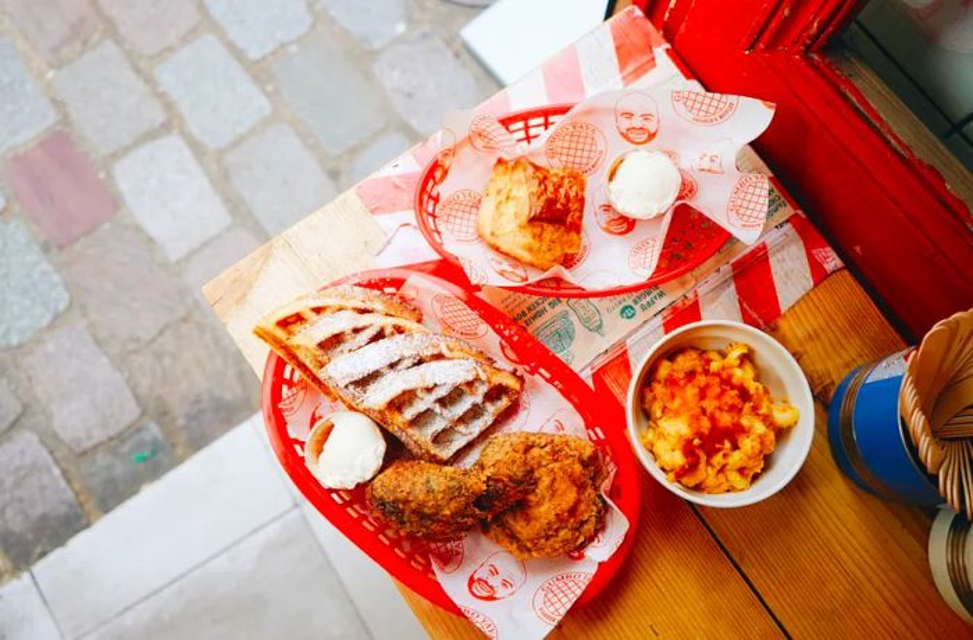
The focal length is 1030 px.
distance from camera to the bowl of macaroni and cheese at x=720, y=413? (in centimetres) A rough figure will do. Depth: 63 cm.
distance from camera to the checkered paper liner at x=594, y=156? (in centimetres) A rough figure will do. Depth: 69 cm.
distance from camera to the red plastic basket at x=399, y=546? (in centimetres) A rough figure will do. Depth: 64 cm.
